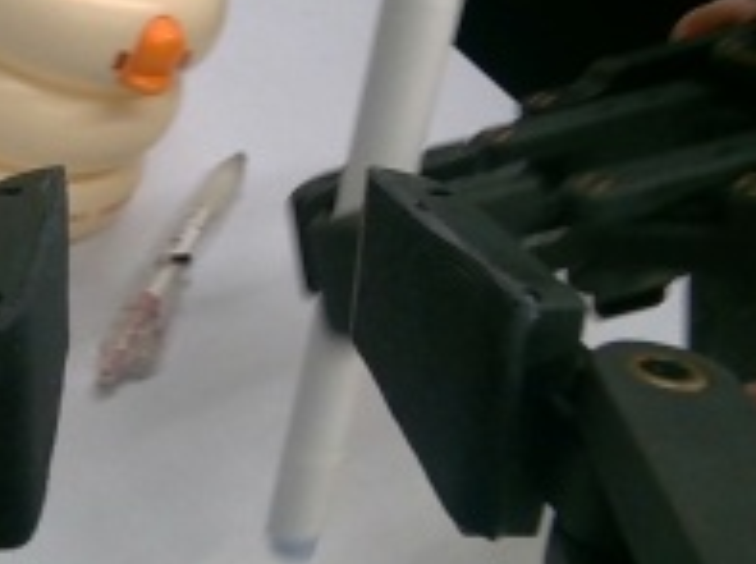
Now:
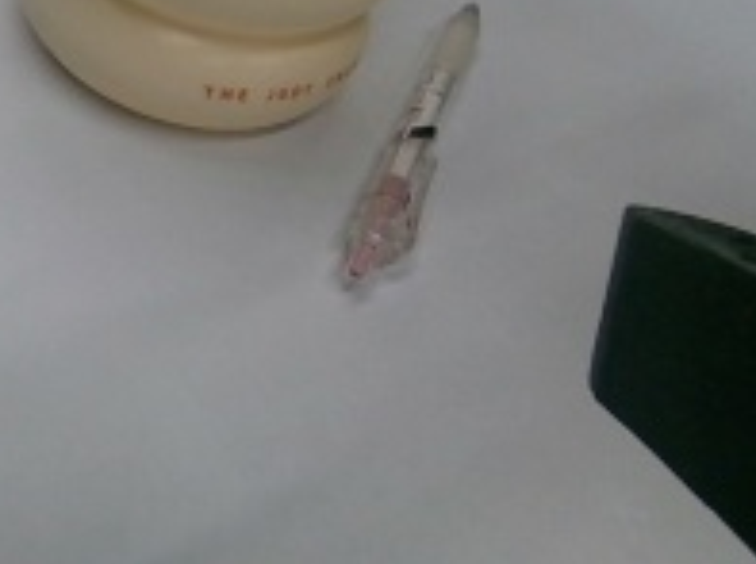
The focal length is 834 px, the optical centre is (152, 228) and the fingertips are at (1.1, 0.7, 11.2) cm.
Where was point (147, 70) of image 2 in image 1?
out of view
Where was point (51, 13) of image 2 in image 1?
out of view
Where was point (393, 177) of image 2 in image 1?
[148, 294]
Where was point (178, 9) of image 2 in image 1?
out of view
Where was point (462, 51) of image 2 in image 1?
[225, 193]
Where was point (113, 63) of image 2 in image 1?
out of view
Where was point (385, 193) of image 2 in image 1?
[139, 308]
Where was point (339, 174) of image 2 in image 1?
[105, 287]
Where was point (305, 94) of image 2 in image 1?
[80, 220]
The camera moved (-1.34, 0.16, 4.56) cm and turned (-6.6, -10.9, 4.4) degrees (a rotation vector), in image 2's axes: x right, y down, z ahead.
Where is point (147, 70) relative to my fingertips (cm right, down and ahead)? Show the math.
In image 1: out of view, so can't triangulate
Depth ≈ 20.9 cm
Right of the camera = (x − centre x) × depth / focal length = (147 − 152) × 20.9 / 834 = -0.1 cm
Down from the camera = (y − centre y) × depth / focal length = (70 − 228) × 20.9 / 834 = -4.0 cm
Offset = (right, down, depth) − fingertips = (-0.1, -4.0, 20.9) − (1.1, 0.7, 11.2) = (-1.2, -4.7, 9.7) cm
Is that point where the fingertips would close? no
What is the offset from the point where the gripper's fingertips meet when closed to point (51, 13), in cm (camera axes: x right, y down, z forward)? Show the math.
In image 1: out of view, so can't triangulate
Depth ≈ 21.7 cm
Right of the camera = (x − centre x) × depth / focal length = (51 − 152) × 21.7 / 834 = -2.6 cm
Down from the camera = (y − centre y) × depth / focal length = (13 − 228) × 21.7 / 834 = -5.6 cm
Offset = (right, down, depth) − fingertips = (-2.6, -5.6, 21.7) − (1.1, 0.7, 11.2) = (-3.7, -6.3, 10.5) cm
Is that point where the fingertips would close? no
